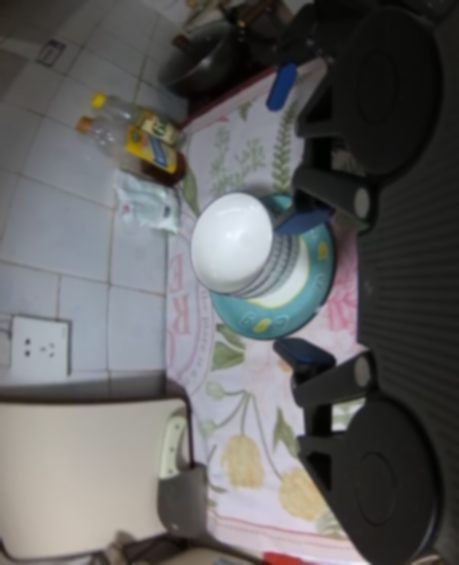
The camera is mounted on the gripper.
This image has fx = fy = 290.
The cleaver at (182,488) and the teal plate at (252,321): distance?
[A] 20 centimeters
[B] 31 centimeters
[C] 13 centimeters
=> B
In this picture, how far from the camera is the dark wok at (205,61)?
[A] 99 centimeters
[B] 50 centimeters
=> B
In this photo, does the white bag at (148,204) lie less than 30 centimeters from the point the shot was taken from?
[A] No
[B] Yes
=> A
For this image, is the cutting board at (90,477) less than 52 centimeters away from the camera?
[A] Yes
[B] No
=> A
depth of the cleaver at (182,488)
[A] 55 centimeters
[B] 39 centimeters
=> B
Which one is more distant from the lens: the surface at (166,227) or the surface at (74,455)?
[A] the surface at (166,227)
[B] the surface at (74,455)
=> A
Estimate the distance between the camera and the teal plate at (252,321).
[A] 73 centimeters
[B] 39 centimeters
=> B
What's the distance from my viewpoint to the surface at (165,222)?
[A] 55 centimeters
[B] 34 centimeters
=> A
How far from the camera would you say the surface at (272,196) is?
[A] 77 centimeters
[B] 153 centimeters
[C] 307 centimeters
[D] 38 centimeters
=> D
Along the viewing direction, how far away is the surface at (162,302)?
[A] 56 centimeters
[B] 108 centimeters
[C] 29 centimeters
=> A
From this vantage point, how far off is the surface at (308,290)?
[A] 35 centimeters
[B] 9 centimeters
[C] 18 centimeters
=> A
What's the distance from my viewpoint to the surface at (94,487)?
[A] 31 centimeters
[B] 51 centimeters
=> A
